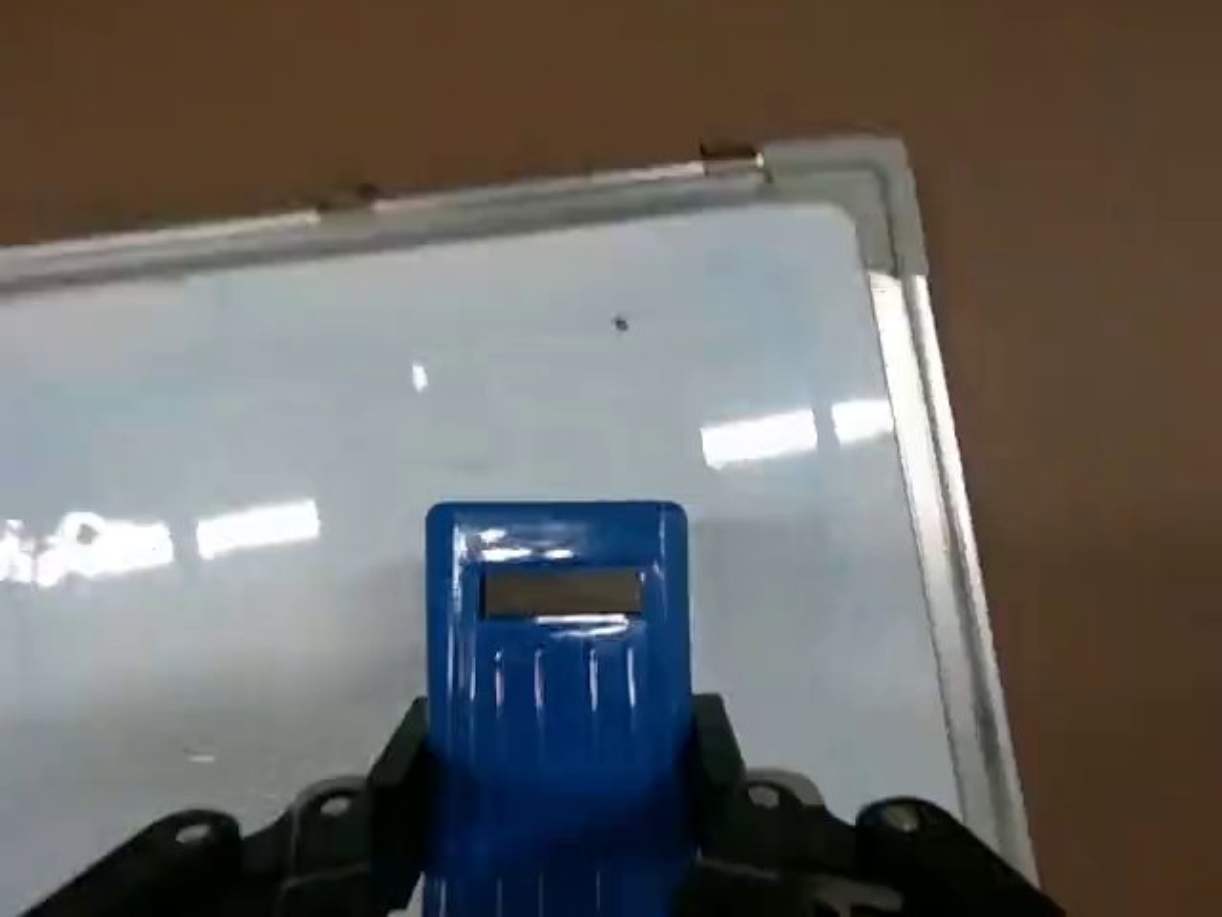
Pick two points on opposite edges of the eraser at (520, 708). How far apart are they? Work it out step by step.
True size ≈ 4.6 cm
Edge pixels: (426, 708), (694, 708)
Size in pixels = 694 - 426 = 268 px
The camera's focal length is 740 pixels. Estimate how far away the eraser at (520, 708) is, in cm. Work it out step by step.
Distance from the camera = focal length × true size / size in pixels = 740 × 4.6 / 268 = 12.7 cm
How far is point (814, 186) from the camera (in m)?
0.218
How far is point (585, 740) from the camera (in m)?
0.127
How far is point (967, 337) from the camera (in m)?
0.221
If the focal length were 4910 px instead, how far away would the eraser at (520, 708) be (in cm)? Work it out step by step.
Distance from the camera = focal length × true size / size in pixels = 4910 × 4.6 / 268 = 84.3 cm
